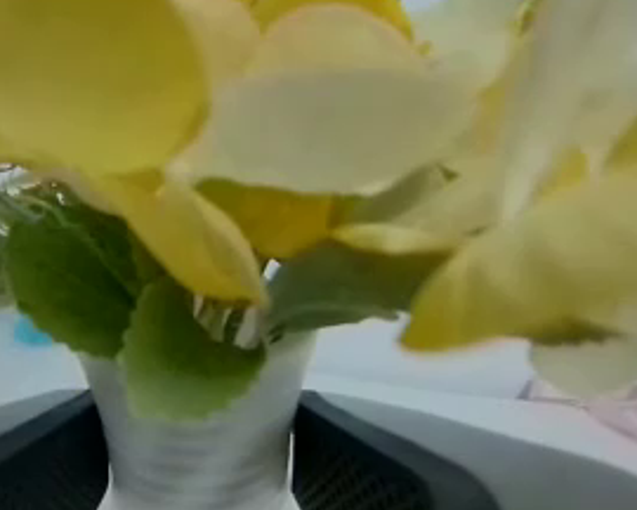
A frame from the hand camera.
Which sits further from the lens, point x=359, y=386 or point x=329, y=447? point x=359, y=386
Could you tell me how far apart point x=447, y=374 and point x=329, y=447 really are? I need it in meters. 0.430
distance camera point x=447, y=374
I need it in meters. 0.462
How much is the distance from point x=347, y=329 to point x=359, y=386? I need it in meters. 0.074
